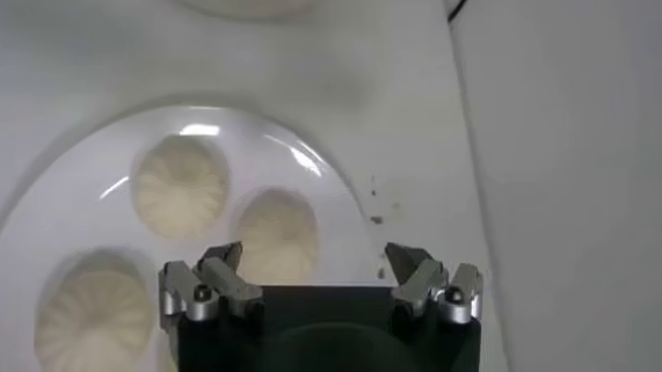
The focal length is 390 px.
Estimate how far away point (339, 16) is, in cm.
45.1
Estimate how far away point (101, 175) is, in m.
0.314
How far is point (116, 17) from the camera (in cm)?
36.0
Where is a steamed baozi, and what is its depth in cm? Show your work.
Location: (180, 186)
Edges: (148, 228), (210, 149)
Size in pixels = √((210 − 148)² + (228 − 149)²) = 100 px
Actual size ≈ 8.6 cm
Depth = focal length × actual size / size in pixels = 390 × 8.6 / 100 = 33.5 cm
